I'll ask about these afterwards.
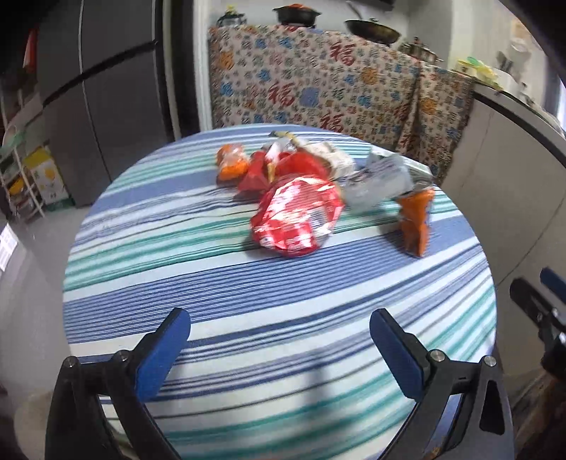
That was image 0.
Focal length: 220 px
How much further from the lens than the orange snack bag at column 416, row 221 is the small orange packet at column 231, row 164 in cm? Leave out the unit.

6.7

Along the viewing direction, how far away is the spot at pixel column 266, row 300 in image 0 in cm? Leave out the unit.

18.7

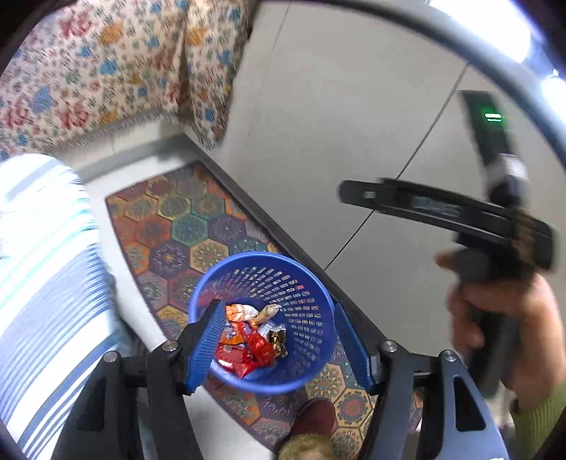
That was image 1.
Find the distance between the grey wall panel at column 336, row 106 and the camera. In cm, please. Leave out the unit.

37.0

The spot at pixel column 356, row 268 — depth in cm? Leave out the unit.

52.9

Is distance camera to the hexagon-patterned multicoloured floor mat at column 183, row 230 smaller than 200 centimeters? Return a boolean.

true

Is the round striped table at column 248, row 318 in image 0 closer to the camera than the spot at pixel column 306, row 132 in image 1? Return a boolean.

true

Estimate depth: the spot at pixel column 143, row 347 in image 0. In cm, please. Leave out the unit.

6.8

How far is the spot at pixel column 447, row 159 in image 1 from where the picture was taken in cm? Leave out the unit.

26.7

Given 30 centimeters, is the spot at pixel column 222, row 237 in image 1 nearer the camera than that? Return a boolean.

false

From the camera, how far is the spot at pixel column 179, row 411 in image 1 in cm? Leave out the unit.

4.1

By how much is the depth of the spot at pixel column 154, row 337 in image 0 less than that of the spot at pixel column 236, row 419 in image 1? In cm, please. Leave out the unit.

33.0

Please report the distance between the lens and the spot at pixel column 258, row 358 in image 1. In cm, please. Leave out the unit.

44.6

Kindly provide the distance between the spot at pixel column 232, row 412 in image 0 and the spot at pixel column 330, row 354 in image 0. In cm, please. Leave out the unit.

9.0

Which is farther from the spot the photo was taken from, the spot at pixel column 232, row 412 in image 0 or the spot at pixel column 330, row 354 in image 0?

spot at pixel column 330, row 354 in image 0

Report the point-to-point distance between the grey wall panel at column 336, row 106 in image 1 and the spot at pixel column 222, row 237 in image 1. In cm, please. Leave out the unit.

52.7

